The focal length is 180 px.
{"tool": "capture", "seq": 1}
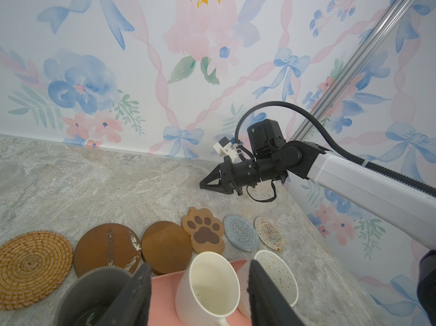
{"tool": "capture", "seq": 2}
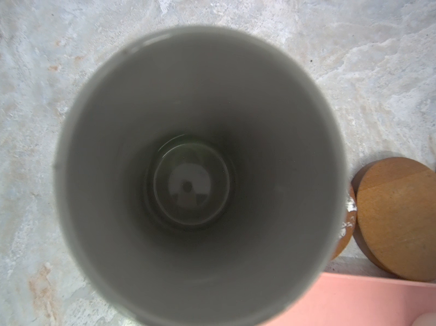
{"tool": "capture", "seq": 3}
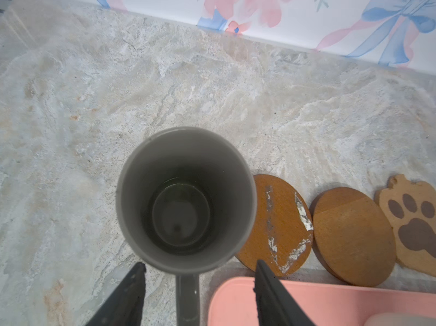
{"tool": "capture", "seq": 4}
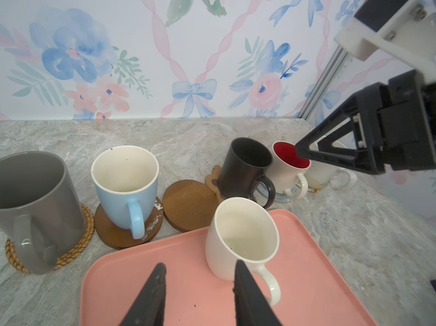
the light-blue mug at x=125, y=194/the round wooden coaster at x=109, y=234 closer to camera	the light-blue mug
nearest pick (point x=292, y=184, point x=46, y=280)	point x=46, y=280
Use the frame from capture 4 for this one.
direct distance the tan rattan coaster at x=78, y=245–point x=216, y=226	8 inches
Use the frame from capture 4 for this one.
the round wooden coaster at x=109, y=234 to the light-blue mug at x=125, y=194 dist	4 inches
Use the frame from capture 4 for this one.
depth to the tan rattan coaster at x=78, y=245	10 inches
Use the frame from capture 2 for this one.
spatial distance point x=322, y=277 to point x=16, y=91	13 inches
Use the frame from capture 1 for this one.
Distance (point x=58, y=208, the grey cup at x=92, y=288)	8 inches
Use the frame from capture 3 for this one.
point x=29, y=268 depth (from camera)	6 inches
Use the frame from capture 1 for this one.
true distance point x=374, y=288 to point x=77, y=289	31 inches
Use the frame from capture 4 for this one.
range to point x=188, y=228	12 inches
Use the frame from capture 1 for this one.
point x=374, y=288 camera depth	24 inches
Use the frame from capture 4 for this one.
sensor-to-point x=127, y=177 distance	11 inches
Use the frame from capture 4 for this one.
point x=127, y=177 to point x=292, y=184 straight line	13 inches
